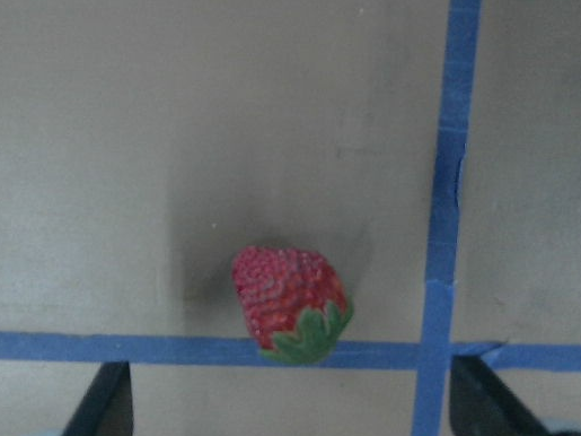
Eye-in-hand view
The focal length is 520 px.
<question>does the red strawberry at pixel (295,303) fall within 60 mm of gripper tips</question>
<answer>yep</answer>
